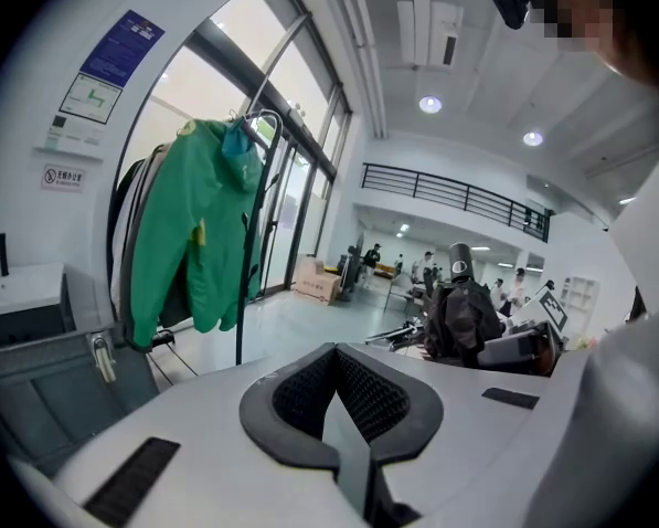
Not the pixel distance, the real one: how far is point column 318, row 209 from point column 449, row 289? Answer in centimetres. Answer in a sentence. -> A string stretched from point column 318, row 209 to point column 449, row 289 would measure 373.1 centimetres.
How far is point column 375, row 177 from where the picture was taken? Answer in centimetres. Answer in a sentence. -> Seen from the camera, point column 375, row 177 lies at a depth of 457.0 centimetres.
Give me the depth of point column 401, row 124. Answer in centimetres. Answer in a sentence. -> From where the picture was taken, point column 401, row 124 is about 393.9 centimetres away.
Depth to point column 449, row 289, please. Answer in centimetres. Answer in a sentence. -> Point column 449, row 289 is at a depth of 16.7 centimetres.
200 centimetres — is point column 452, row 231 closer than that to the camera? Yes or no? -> no
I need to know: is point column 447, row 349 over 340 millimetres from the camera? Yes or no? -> no
